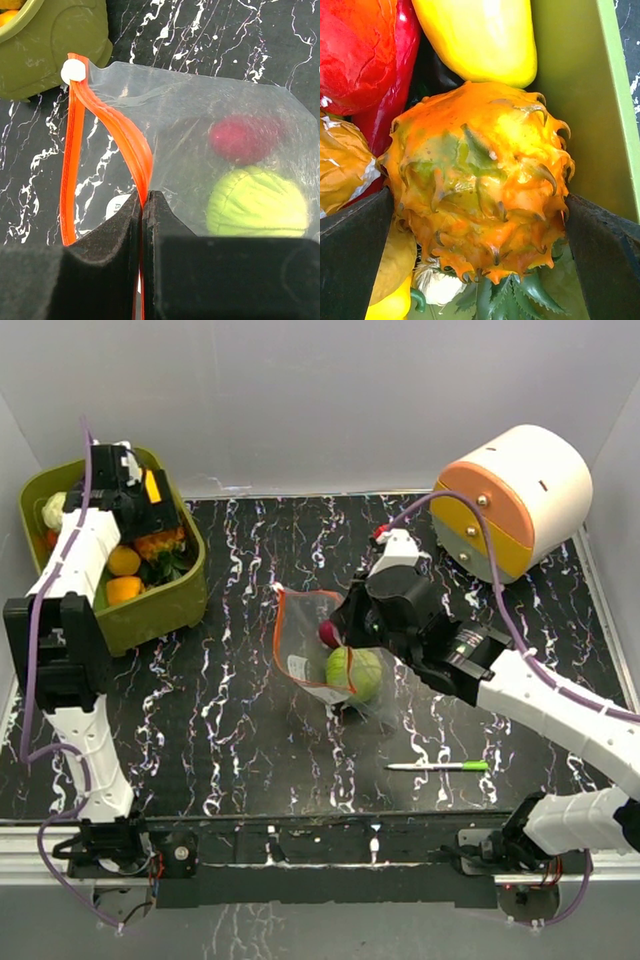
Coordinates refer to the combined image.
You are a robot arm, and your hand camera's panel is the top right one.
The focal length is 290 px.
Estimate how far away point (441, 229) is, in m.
0.124
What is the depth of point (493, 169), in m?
0.113
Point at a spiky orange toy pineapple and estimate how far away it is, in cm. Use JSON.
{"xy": [480, 177], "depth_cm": 11.4}
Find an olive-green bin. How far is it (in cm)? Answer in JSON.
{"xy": [619, 112], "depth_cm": 11.8}
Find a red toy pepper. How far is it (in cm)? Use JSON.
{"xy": [329, 47], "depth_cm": 10.9}
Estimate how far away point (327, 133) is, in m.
0.136
